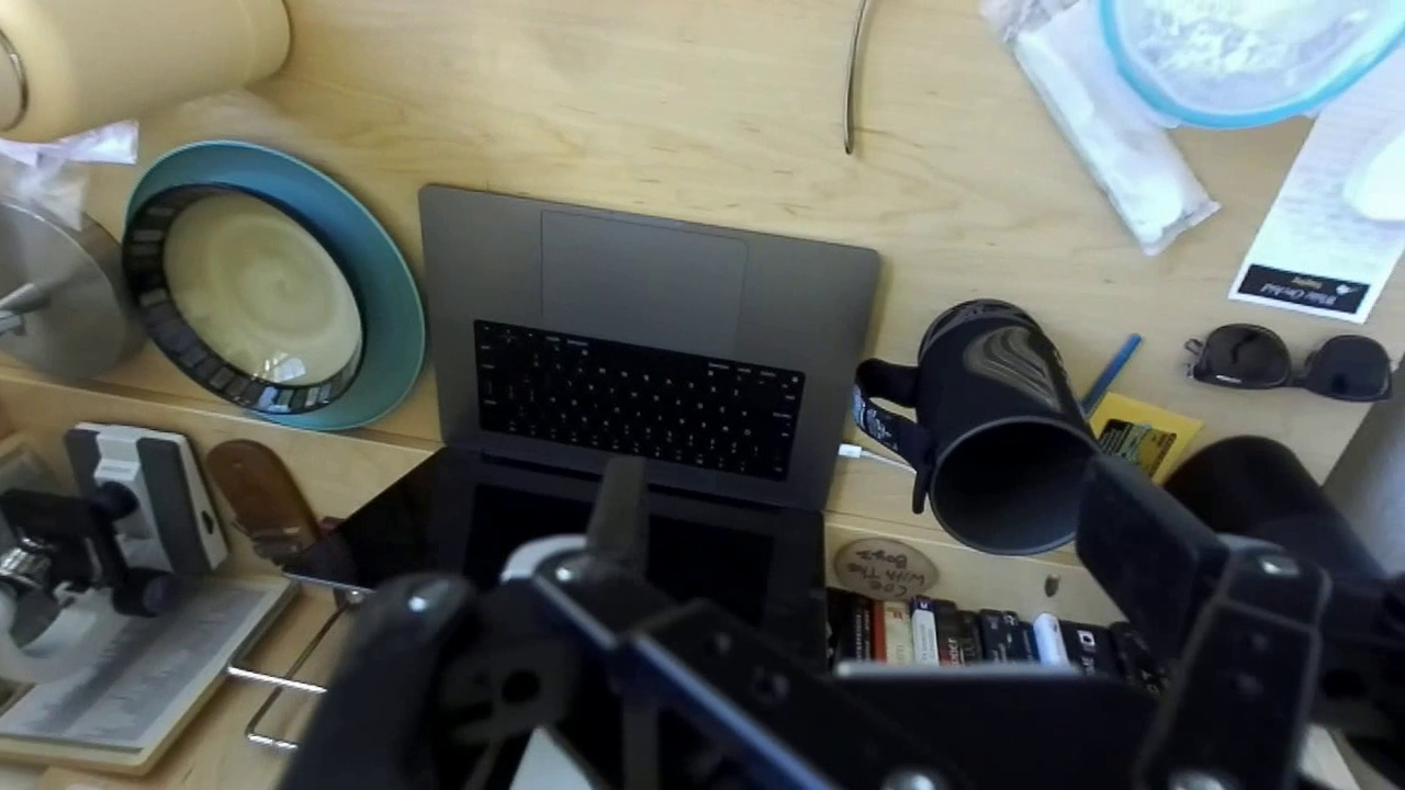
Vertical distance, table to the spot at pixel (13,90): 22 cm
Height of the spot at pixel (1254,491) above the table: 7 cm
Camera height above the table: 58 cm
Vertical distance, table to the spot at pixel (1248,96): 8 cm
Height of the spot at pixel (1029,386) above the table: 14 cm
